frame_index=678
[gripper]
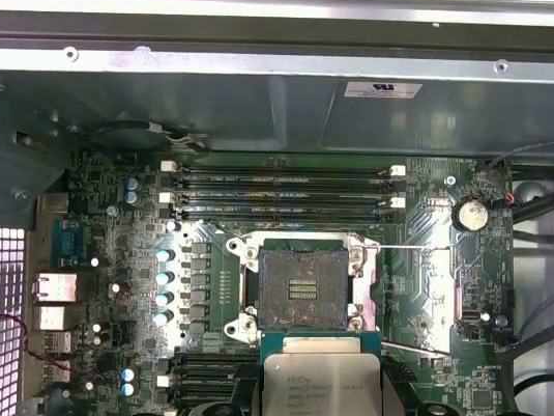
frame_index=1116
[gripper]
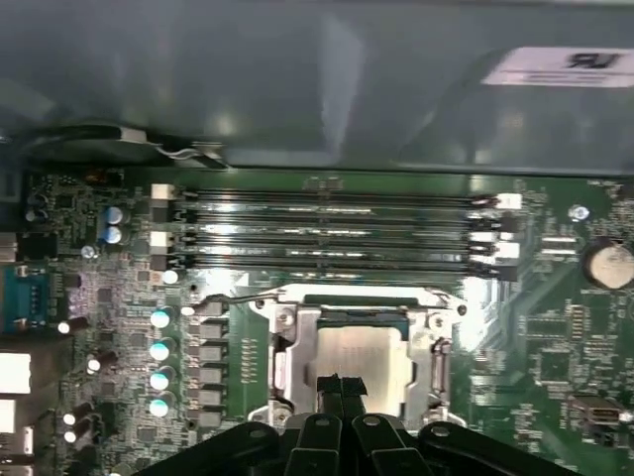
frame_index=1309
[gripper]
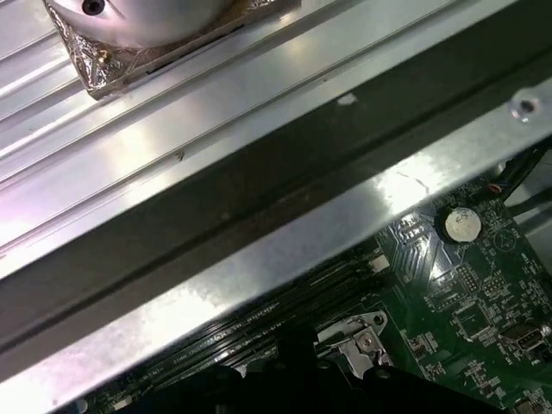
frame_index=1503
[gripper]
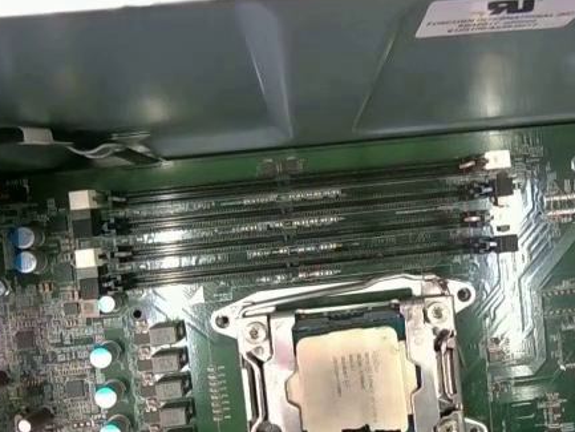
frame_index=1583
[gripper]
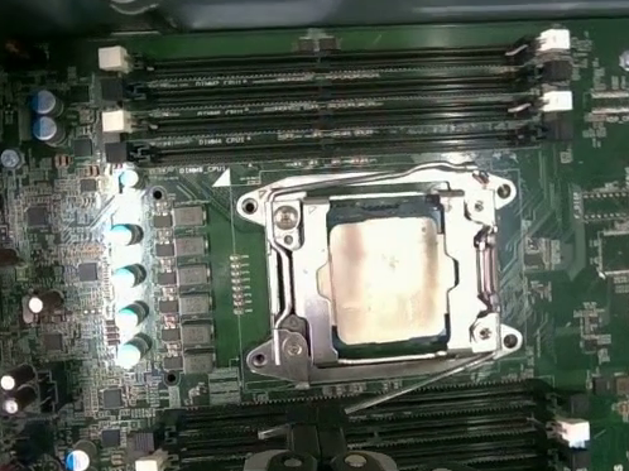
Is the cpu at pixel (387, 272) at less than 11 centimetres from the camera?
no
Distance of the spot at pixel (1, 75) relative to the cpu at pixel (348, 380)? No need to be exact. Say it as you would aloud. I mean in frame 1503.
fifteen centimetres
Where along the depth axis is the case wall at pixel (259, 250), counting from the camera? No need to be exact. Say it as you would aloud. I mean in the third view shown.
five centimetres
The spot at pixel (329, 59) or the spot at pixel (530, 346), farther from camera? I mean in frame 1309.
the spot at pixel (329, 59)
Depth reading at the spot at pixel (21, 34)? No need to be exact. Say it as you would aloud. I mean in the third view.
twenty-four centimetres
